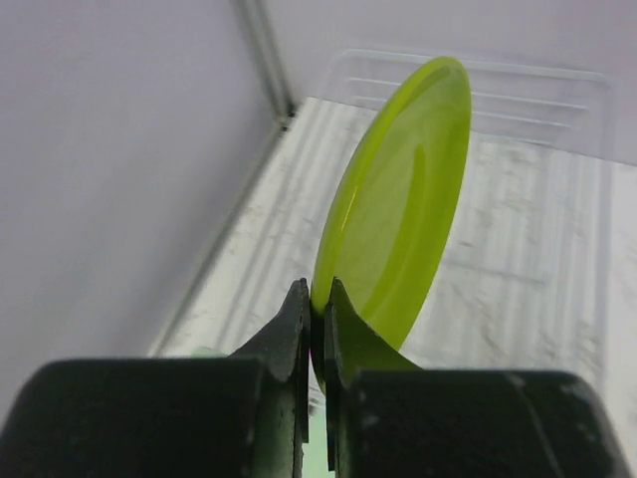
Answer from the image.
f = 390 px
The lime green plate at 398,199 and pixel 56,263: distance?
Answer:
32.8 cm.
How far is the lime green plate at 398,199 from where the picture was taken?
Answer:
19.8 cm.
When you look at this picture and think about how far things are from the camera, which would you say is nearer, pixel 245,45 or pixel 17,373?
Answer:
Pixel 17,373.
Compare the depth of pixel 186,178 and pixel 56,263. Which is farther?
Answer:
Pixel 186,178.
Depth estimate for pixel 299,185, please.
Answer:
54.2 cm.
